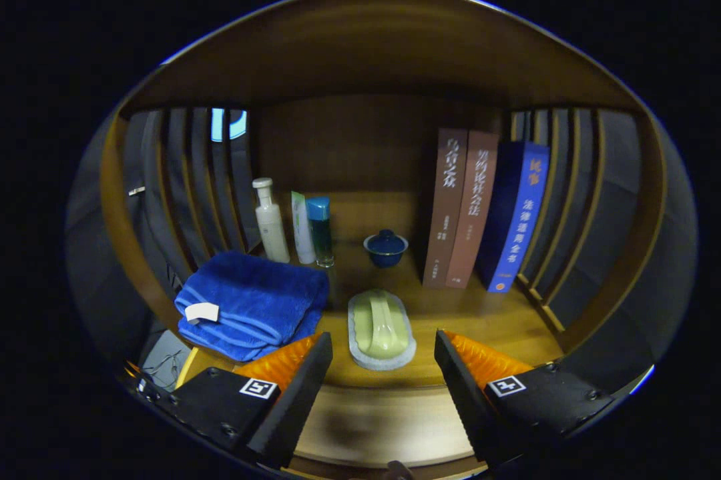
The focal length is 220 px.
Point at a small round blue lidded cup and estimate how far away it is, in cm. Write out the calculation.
Location: (386, 248)
Endpoints: (369, 257), (404, 238)
Size in the image = √((404 − 369)² + (257 − 238)²) = 40 px
Physical size ≈ 7.1 cm
Distance from the camera = focal length × physical size ÷ size in the image = 220 × 7.1 ÷ 40 = 39.0 cm
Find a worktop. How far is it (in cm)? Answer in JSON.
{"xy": [486, 321], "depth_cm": 26.6}
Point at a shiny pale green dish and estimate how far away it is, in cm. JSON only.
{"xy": [380, 326], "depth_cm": 20.9}
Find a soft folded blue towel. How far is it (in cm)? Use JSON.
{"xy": [252, 303], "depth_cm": 21.1}
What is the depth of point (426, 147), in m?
0.370
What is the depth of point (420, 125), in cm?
34.6
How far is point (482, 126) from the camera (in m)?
0.339
